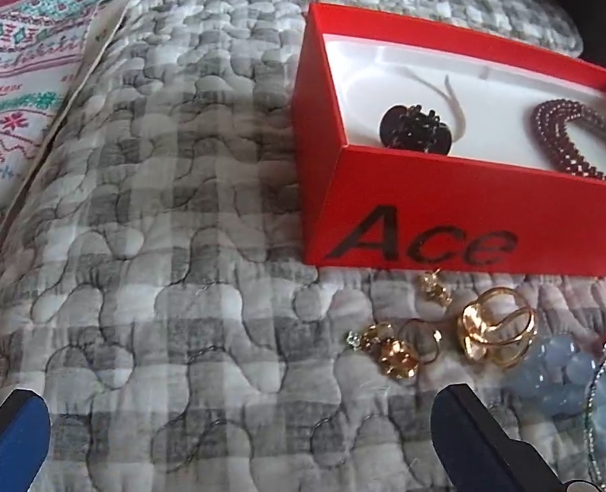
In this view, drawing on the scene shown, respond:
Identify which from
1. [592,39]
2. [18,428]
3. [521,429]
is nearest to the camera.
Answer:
[18,428]

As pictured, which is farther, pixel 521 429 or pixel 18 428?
pixel 521 429

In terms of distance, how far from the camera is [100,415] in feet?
0.432

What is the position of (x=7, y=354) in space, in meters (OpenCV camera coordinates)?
(-0.100, 0.038, 0.144)

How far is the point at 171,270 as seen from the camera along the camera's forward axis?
16.7cm

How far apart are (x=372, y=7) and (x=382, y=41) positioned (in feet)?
0.510

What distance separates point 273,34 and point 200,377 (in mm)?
206

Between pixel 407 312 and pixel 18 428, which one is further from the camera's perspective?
pixel 407 312

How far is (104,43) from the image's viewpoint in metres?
0.279

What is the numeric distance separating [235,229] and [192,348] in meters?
0.051

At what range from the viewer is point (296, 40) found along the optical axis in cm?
26.7

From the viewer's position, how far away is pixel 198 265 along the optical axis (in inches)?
6.68

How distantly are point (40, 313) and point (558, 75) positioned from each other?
10.14 inches

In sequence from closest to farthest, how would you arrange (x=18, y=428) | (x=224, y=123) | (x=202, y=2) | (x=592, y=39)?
(x=18, y=428) → (x=224, y=123) → (x=202, y=2) → (x=592, y=39)

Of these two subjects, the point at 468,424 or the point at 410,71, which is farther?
the point at 410,71

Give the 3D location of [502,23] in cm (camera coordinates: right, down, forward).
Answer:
(18.9, -20.2, 39.7)

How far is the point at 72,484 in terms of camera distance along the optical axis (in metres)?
0.117

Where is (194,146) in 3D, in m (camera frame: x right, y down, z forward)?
(-0.047, -0.043, 0.207)

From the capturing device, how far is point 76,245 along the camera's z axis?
0.171 m

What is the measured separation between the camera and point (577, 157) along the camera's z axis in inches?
7.34

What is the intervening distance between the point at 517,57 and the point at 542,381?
0.148 meters

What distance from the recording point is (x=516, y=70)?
0.214m

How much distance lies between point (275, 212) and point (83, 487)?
4.76 inches
